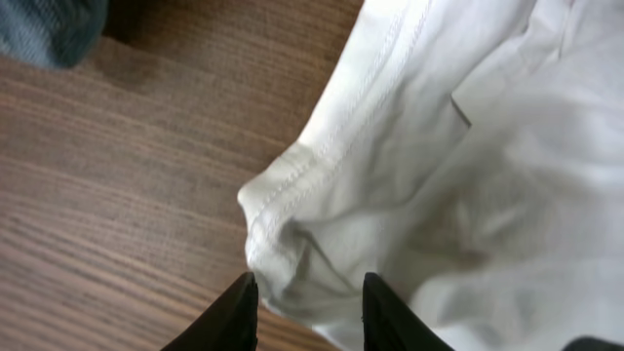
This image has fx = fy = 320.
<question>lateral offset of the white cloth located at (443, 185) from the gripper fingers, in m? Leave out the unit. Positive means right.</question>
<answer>0.049</answer>
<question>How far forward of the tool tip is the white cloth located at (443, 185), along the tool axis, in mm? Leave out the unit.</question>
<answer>33</answer>
